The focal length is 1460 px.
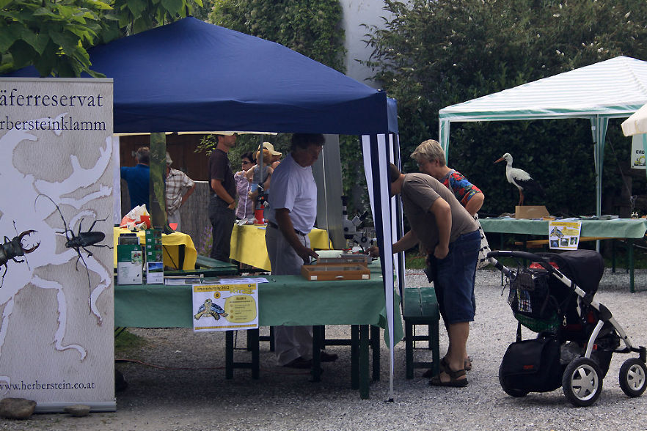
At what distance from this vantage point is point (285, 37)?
2847cm

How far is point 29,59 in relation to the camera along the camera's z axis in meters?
9.19

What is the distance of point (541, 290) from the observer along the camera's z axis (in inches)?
369

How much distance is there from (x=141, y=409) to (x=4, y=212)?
160 cm

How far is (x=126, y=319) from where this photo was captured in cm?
923

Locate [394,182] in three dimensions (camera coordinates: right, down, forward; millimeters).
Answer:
(492, -232, 10161)

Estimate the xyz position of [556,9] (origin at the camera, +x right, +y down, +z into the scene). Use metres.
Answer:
(4.18, -3.69, 26.19)

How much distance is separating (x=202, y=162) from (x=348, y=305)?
1056 inches

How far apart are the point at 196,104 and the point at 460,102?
16.5 meters

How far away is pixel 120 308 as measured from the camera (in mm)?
9234

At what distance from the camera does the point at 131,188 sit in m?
17.9

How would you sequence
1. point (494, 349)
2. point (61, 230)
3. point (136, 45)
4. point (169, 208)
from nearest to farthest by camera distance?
point (61, 230), point (136, 45), point (494, 349), point (169, 208)

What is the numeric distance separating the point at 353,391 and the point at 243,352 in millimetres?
2886

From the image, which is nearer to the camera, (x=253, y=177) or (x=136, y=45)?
(x=136, y=45)

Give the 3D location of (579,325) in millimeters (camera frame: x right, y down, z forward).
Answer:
(1699, 727, 9680)

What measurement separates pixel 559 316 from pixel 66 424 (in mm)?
3247

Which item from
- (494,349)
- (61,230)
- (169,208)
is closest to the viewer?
(61,230)

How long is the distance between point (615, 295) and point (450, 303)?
8708 millimetres

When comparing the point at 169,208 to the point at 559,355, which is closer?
the point at 559,355

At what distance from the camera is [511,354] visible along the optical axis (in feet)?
31.3

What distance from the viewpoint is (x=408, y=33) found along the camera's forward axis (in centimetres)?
2670

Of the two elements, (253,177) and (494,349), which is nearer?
(494,349)

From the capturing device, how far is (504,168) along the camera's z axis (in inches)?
986
